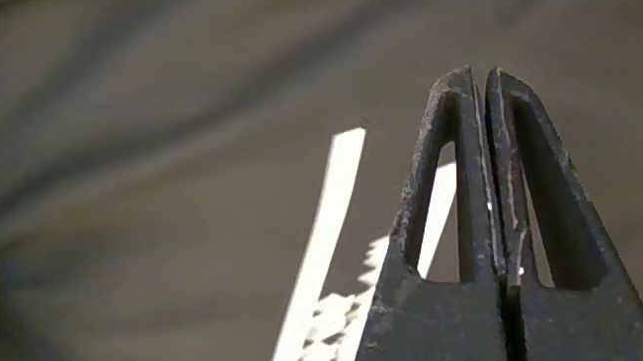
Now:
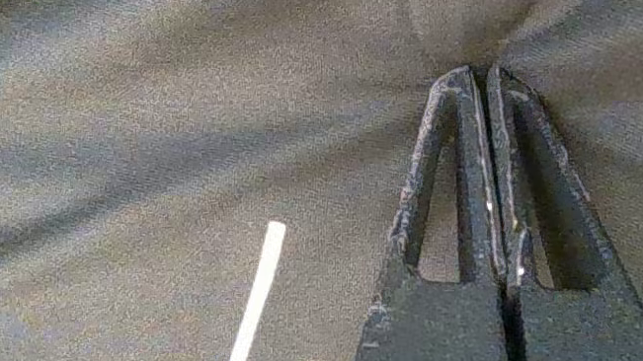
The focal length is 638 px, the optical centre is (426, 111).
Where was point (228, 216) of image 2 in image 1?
[317, 123]
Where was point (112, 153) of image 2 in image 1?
[232, 76]
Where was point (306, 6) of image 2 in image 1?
out of view
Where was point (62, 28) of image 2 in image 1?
out of view
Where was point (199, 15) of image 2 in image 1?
out of view
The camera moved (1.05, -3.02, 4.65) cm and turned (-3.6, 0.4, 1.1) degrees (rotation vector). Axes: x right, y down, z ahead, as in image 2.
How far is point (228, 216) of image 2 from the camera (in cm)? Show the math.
Match in image 1: (317, 123)
Lens distortion: small
Corrected for the turn = (317, 123) rotated by (3.6, -0.4, -1.1) degrees = (312, 85)
Parallax in y = 85 − 216 = -131 px
Pixels from centre = 85 − 111 = -26 px
Depth = (focal length × move down − pixels from centre × move ahead) ÷ parallax = (638 × (-3.02) − (-26) × 4.65) ÷ (-131) = (-1926.76 − (-120.9)) ÷ (-131) = -1805.86 ÷ (-131) = 13.8 cm
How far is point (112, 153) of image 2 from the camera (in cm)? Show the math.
Match in image 1: (232, 76)
Lens distortion: small
Corrected for the turn = (232, 76) rotated by (3.6, -0.4, -1.1) degrees = (225, 39)
Parallax in y = 39 − 153 = -114 px
Pixels from centre = 39 − 111 = -72 px
Depth = (focal length × move down − pixels from centre × move ahead) ÷ parallax = (638 × (-3.02) − (-72) × 4.65) ÷ (-114) = (-1926.76 − (-334.8)) ÷ (-114) = -1591.96 ÷ (-114) = 14.0 cm
